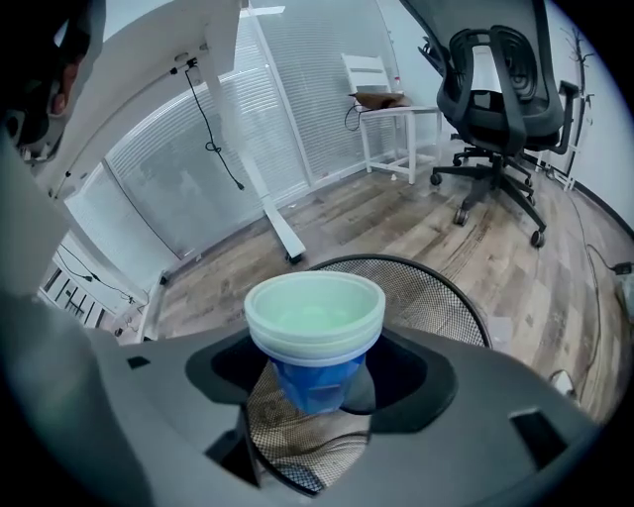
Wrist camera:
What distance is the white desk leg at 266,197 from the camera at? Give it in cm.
60.7 centimetres
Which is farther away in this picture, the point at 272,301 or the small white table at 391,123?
The small white table at 391,123
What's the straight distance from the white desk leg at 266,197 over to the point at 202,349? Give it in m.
0.640 metres
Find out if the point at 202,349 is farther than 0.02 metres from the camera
Yes
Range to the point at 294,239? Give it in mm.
557 millimetres
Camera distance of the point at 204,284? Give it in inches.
24.0 inches
